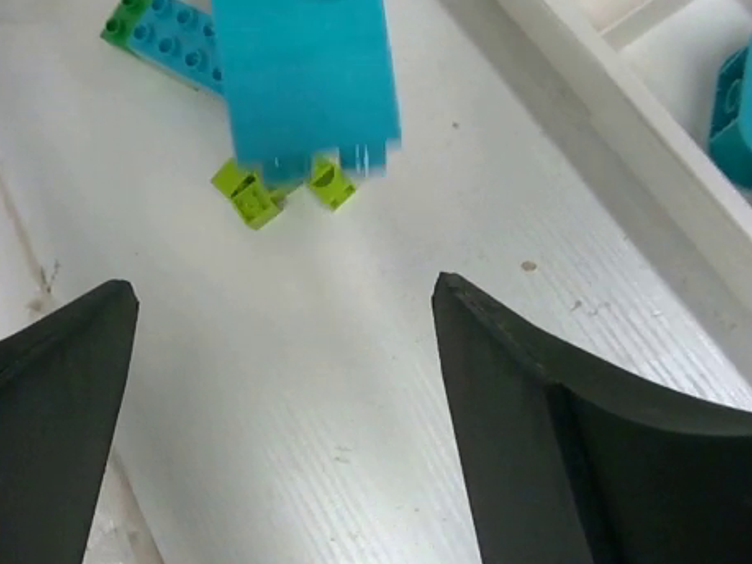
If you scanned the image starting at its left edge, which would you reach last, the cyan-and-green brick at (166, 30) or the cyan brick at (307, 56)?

The cyan brick

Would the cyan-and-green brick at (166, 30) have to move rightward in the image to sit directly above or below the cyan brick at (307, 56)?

Yes

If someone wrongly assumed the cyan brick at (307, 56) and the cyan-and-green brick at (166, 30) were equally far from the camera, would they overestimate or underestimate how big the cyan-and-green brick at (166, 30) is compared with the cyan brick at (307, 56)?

Underestimate

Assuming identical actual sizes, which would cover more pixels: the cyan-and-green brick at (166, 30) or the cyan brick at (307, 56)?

The cyan brick

